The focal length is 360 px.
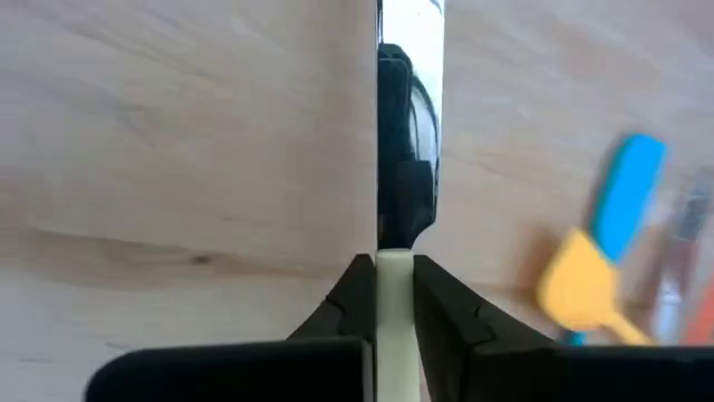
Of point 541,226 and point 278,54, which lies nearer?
point 278,54

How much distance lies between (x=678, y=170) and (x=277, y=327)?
0.766 feet

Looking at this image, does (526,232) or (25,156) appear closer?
(25,156)

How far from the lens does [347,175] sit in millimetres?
115

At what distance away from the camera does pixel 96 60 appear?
0.081m

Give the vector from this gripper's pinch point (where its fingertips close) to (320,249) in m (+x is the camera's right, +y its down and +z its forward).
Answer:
(-0.023, -0.004, 0.008)

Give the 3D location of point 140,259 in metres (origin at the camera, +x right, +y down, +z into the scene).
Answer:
(-0.058, 0.015, 0.095)

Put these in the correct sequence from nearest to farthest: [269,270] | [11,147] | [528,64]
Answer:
[11,147]
[269,270]
[528,64]

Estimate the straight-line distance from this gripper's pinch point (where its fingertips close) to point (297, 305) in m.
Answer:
0.035

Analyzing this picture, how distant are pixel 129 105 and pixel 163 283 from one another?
0.155ft

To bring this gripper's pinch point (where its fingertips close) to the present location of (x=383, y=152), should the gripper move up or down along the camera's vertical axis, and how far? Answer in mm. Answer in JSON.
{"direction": "up", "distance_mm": 31}

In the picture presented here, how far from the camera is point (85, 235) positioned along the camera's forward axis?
88mm

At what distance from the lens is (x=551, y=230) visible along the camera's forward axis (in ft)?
0.543

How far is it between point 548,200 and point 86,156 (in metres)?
0.166

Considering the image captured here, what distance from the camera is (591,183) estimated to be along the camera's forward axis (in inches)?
6.69

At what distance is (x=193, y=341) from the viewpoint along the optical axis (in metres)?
0.107

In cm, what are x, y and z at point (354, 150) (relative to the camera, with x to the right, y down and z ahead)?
(-0.2, -1.7, 11.3)

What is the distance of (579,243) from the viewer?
0.161 metres

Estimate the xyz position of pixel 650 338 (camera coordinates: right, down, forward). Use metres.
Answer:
(0.174, 0.080, 0.213)

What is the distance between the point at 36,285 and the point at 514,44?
0.161 metres

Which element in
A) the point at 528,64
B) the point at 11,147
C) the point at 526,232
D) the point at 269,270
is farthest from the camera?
the point at 526,232

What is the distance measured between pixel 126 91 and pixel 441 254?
11.3 cm

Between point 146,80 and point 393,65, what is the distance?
5.9 cm

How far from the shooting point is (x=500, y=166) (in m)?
0.142

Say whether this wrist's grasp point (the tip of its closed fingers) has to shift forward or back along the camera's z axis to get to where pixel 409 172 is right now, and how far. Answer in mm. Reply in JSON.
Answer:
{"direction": "back", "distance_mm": 22}

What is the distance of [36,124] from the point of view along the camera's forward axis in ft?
0.259

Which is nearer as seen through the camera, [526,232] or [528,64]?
[528,64]
